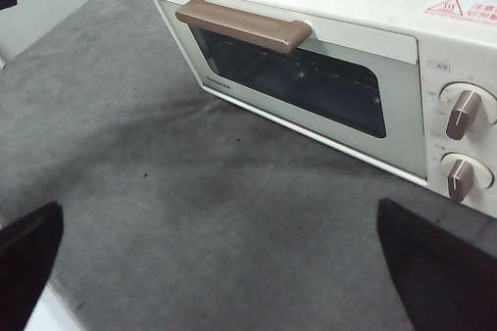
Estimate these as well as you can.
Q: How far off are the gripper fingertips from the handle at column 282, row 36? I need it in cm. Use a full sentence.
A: From the fingertips, the distance to the handle comes to 22.6 centimetres.
